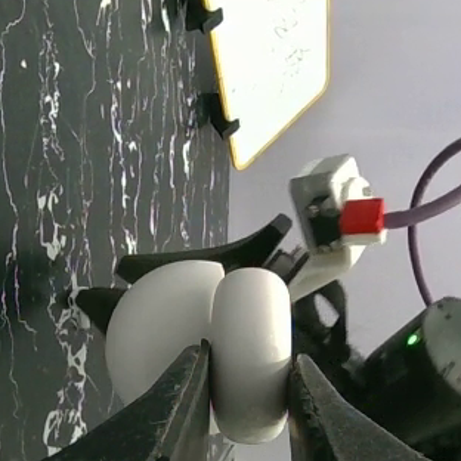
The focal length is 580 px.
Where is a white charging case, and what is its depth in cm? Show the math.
Location: (250, 350)
Endpoints: (250, 268), (250, 444)
Apparent span = 444 - 268 = 176 px
Physical span: about 4.4 cm
Distance from the camera = focal length * physical span / apparent span = 580 * 4.4 / 176 = 14.5 cm
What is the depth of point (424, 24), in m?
0.84
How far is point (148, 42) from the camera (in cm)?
49.2
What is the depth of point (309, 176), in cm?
27.5
